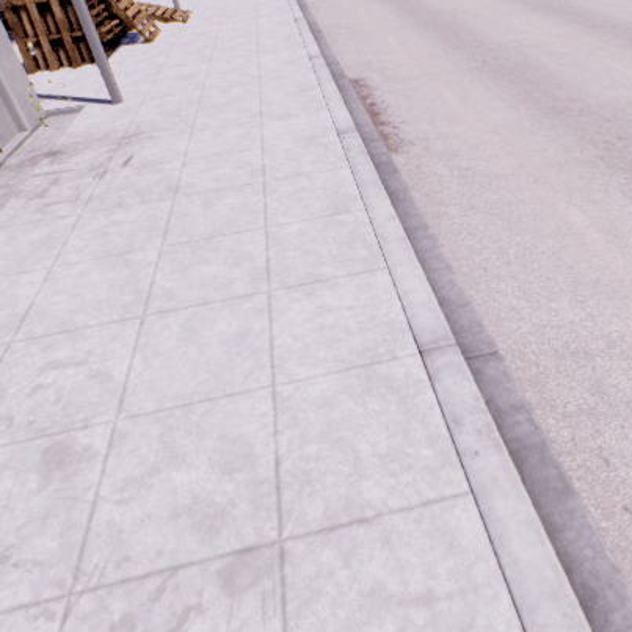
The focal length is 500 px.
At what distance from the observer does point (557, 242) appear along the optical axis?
214 inches

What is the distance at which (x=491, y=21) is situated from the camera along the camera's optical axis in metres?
13.4

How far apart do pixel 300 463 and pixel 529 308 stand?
266 centimetres

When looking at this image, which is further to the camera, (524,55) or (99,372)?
(524,55)

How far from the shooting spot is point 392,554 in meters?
3.20

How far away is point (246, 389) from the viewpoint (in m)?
4.35

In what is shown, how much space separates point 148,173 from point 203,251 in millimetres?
2713

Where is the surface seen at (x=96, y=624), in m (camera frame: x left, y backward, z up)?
(1.20, -3.30, -1.70)

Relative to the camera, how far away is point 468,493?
3.36m

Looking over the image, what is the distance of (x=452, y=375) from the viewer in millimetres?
4019

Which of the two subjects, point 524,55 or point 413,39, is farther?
point 413,39

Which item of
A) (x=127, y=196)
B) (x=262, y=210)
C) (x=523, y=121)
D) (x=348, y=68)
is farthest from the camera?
(x=348, y=68)

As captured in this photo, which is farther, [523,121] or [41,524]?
[523,121]

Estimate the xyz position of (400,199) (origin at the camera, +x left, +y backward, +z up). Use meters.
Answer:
(-1.16, -6.53, 1.58)

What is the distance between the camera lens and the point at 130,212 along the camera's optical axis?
700cm

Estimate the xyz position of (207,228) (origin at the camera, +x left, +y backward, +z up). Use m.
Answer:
(1.31, -6.38, 1.14)

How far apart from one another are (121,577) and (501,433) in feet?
8.75

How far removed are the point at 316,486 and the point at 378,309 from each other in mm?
1764

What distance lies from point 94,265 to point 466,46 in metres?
10.6

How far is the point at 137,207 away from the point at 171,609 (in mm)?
5214

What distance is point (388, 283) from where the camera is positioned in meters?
5.02

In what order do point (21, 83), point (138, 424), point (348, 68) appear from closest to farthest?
1. point (138, 424)
2. point (21, 83)
3. point (348, 68)

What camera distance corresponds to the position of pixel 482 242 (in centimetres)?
568
